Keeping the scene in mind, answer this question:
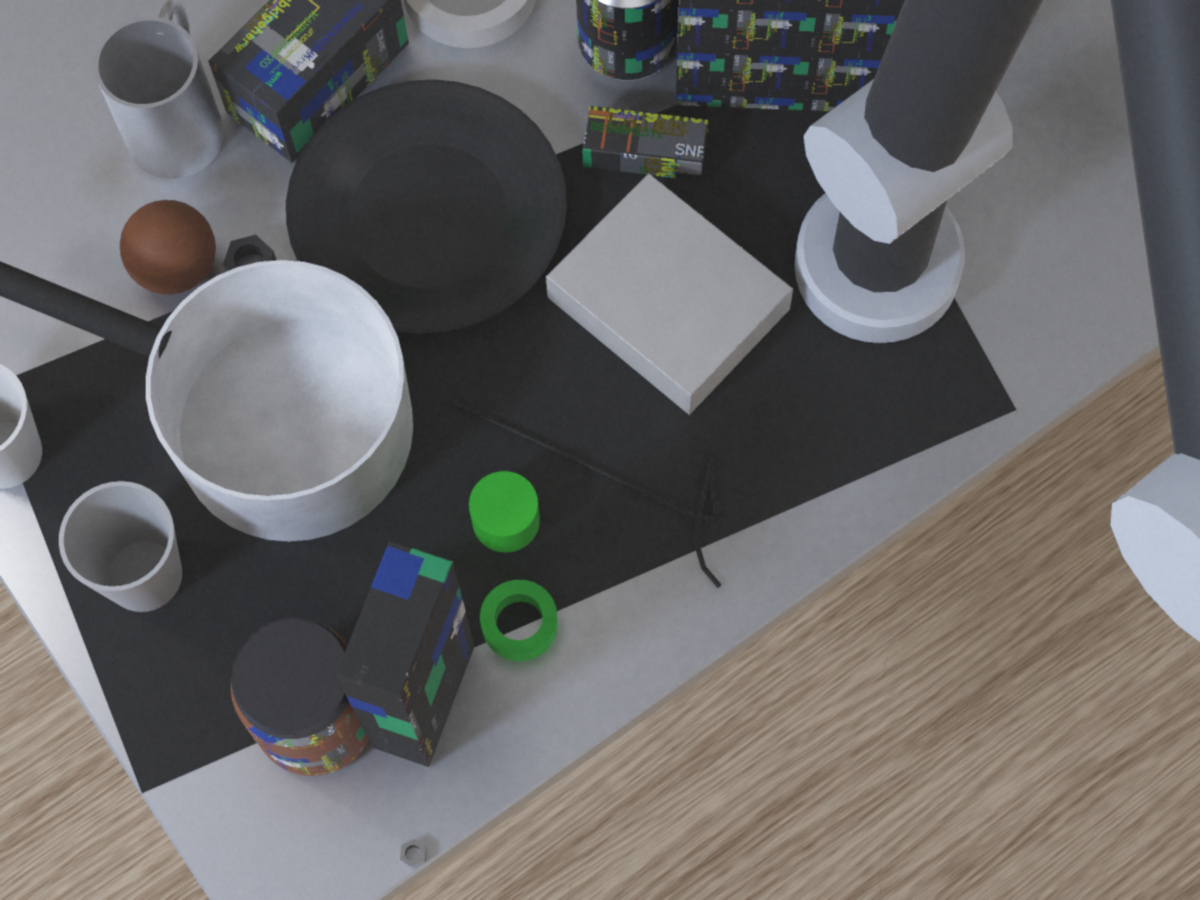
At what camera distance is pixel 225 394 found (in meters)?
1.57

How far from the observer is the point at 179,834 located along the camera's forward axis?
1.47 meters

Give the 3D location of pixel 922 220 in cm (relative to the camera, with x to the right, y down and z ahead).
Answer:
(20.9, -14.9, 145.3)

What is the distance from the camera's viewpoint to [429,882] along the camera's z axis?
85.85 inches

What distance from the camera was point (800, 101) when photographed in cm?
163.0

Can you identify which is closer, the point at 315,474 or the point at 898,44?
the point at 898,44

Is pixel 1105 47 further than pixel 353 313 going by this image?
Yes

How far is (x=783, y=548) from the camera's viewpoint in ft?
5.01

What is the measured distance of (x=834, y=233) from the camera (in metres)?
1.57

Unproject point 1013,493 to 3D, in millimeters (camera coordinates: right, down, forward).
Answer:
(427, 45, 2310)

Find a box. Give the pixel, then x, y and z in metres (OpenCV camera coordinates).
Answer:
(669, 293), at (0.048, -0.109, 1.552)

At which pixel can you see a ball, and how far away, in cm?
(167,247), 154.1 cm

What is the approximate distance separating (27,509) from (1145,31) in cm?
90.6

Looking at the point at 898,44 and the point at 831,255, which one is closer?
the point at 898,44

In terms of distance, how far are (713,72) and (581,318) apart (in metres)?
0.20

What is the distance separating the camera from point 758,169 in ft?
5.33

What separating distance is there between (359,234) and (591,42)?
8.57 inches

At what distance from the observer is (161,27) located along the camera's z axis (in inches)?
61.46

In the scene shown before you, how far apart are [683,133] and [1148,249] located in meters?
0.69
